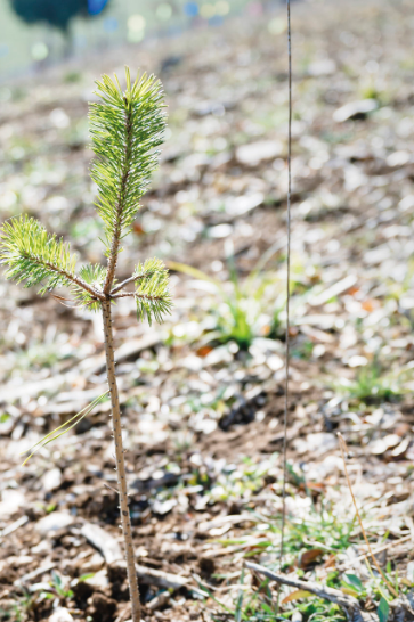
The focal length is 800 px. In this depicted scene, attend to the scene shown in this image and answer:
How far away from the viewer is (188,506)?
114 inches

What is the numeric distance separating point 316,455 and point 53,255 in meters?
1.56

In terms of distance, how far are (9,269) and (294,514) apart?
1.38 metres

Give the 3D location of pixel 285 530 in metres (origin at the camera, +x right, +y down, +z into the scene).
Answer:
(0.27, 0.73, 2.66)

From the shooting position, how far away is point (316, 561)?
2525 millimetres

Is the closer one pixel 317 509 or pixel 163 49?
pixel 317 509

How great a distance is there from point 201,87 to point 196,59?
2.50 m

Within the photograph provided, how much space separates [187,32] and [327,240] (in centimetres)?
1704

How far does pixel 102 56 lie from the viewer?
18.8 metres

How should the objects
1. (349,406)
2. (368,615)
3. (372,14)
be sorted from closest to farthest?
1. (368,615)
2. (349,406)
3. (372,14)

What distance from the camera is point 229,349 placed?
3815mm

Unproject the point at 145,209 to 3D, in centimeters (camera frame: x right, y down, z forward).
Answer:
(-46, -71, 606)

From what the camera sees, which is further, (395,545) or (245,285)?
(245,285)

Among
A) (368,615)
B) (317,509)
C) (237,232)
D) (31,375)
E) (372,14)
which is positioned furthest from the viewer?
(372,14)

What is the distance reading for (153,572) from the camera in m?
2.56

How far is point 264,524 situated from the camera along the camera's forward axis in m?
2.71

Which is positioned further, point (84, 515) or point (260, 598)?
point (84, 515)

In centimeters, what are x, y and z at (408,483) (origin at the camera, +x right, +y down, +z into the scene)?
(69, 60, 281)

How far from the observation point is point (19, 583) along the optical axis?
8.49 feet

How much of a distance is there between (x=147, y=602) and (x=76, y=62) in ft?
67.5

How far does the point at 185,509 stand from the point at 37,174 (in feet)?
17.1

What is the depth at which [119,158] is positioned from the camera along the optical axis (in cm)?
187

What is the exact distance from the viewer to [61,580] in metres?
2.58
